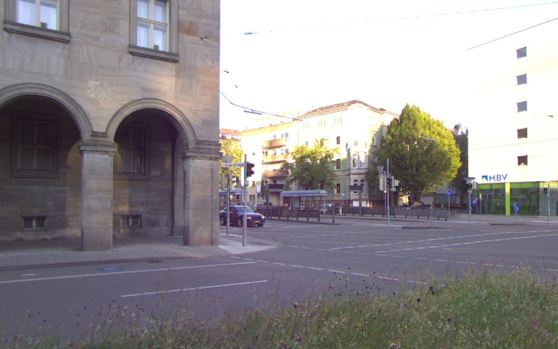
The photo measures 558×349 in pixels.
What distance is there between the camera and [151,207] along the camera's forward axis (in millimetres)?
17206

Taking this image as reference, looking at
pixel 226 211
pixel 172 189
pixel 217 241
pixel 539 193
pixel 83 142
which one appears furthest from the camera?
pixel 539 193

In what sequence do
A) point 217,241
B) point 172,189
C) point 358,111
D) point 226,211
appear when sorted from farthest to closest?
point 358,111 → point 226,211 → point 172,189 → point 217,241

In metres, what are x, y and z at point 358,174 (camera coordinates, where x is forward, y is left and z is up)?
(63.49, -12.48, 0.03)

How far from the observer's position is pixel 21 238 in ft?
46.6

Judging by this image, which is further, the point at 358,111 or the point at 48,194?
the point at 358,111

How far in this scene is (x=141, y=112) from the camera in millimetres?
17148

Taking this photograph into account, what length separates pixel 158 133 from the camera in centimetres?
1755

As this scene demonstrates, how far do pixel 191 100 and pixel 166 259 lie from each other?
19.7 ft

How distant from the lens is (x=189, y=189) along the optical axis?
1462 cm

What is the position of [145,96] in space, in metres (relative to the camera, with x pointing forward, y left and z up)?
(13.92, 4.69, 2.62)

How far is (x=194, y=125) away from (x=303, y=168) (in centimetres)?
4963

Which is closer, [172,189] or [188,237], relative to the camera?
[188,237]

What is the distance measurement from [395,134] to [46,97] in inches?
2022

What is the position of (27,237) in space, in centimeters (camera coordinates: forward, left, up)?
(1456, 950, -226)

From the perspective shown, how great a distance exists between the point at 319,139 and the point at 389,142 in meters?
10.6

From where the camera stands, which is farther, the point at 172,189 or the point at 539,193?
the point at 539,193

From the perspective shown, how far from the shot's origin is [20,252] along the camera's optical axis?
1147cm

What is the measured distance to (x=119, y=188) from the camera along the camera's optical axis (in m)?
16.5

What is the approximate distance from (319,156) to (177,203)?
48.5 meters

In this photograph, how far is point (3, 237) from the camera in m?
14.2

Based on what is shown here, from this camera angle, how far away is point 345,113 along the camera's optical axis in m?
65.4

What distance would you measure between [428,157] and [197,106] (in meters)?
50.6
